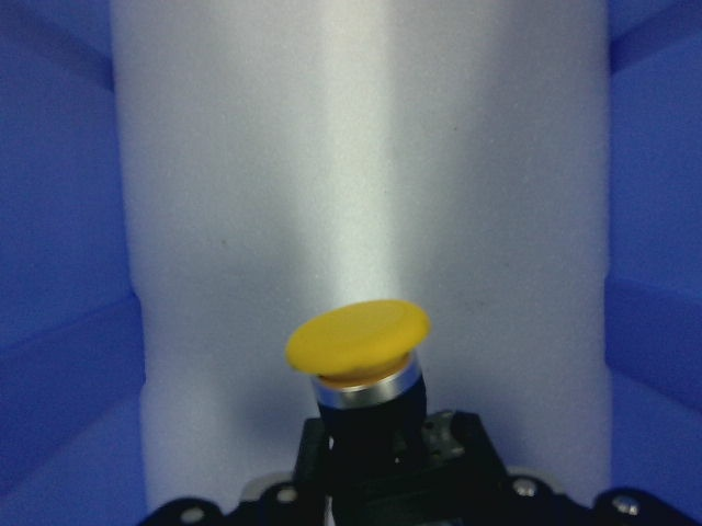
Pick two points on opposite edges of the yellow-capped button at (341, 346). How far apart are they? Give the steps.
Physical span ≈ 4.2 cm
Edges: (289, 361), (429, 322)
Span in the image = √((429 − 289)² + (361 − 322)²) = 145 px
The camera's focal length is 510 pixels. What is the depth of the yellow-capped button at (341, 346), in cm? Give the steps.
Depth = focal length × physical span ÷ span in the image = 510 × 4.2 ÷ 145 = 14.8 cm
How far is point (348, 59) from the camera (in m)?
0.18
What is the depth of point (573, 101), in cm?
18.1
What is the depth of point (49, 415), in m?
0.13
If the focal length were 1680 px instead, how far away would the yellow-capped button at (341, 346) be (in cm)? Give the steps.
Depth = focal length × physical span ÷ span in the image = 1680 × 4.2 ÷ 145 = 48.7 cm
